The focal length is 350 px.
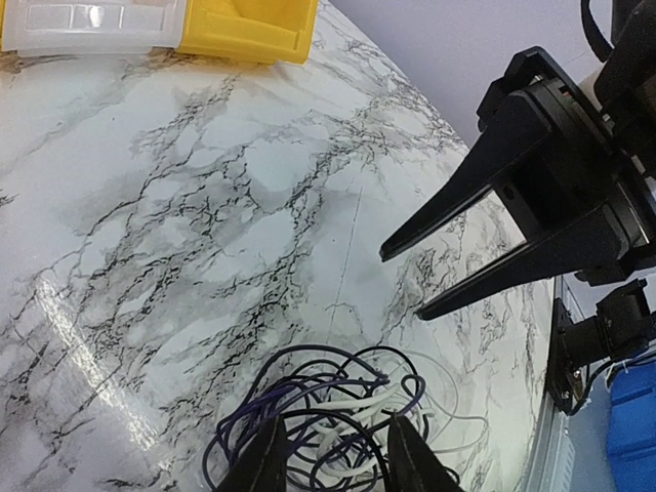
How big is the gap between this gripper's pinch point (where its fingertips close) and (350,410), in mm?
79

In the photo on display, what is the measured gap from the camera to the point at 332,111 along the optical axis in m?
0.31

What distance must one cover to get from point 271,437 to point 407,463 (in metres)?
0.03

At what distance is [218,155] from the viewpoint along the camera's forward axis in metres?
0.20

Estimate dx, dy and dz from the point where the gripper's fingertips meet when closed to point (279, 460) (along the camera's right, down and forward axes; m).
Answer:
(-0.016, 0.002, -0.013)

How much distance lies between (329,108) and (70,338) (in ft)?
0.93

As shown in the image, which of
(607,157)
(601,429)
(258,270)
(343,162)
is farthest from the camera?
(601,429)

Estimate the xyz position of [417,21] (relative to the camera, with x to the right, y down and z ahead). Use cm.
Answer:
(14.6, -40.6, 50.2)

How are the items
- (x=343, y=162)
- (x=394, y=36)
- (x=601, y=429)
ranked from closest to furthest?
(x=343, y=162) < (x=601, y=429) < (x=394, y=36)

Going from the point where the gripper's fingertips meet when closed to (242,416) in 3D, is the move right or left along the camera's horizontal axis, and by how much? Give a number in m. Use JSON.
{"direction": "left", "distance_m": 0.042}

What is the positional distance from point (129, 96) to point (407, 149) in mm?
282

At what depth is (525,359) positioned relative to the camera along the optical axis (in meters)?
0.32

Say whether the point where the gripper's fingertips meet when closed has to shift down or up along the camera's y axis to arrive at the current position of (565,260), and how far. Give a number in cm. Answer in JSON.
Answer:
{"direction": "up", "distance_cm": 5.0}

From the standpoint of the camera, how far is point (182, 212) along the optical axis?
0.17 m

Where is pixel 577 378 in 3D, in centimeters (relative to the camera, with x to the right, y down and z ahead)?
(34.8, 18.0, 38.8)

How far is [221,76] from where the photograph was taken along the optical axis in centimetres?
24.1

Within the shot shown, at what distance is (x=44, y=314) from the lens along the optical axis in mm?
108

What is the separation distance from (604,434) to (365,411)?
54.6 cm

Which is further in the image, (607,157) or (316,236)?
(316,236)

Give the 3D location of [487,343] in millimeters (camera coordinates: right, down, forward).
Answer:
(138, 82, 285)

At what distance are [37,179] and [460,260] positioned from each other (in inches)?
13.23

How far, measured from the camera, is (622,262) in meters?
0.11

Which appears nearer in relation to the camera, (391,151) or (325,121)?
(325,121)

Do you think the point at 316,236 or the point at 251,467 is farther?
the point at 316,236

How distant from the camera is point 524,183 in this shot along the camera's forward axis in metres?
0.14

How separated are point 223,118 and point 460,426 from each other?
10.90 inches

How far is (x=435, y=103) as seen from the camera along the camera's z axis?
551mm
